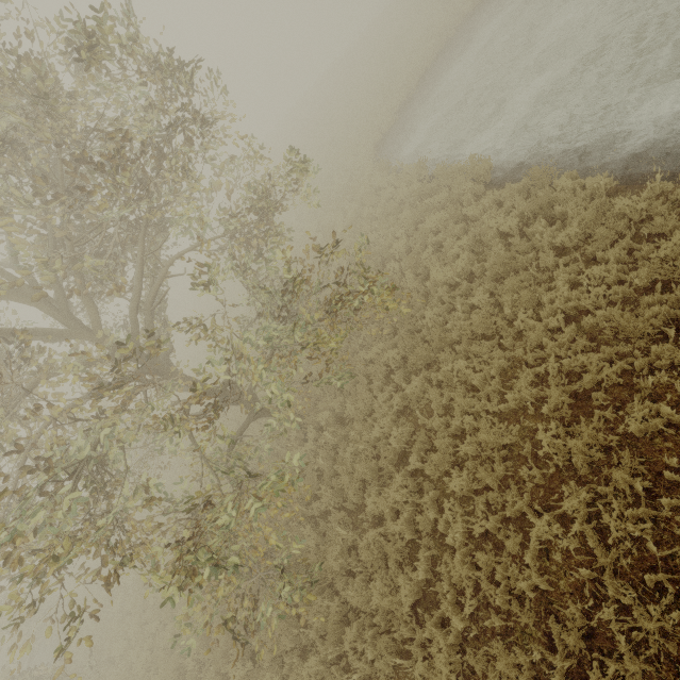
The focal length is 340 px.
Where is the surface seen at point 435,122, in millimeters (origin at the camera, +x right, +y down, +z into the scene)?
(4153, -9408, 14765)

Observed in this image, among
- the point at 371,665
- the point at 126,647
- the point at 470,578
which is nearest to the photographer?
the point at 470,578

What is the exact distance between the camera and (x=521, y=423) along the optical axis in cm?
641

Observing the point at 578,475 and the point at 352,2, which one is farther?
the point at 352,2

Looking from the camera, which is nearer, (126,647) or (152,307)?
(152,307)

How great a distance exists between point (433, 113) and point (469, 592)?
686 inches

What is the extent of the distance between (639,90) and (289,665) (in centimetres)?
1564

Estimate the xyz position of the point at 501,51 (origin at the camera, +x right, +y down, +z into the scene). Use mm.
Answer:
(6448, -11493, 13577)

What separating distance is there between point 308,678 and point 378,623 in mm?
1835

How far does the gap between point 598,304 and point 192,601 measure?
810 centimetres

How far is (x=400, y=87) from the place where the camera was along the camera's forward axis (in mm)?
18828

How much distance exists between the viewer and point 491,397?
7.05 meters

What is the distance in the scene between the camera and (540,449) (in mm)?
6003

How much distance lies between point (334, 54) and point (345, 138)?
30.9m

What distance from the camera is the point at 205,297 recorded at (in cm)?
2957

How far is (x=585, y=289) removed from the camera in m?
6.40

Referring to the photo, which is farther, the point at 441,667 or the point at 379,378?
the point at 379,378

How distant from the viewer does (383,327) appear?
1000 cm

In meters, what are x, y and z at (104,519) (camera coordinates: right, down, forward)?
(-2.89, 2.21, 4.18)

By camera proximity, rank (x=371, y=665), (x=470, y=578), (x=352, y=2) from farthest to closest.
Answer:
1. (x=352, y=2)
2. (x=371, y=665)
3. (x=470, y=578)

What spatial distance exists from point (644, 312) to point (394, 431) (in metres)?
5.19

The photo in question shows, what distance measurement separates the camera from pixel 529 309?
23.9ft

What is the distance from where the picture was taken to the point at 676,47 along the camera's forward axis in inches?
318
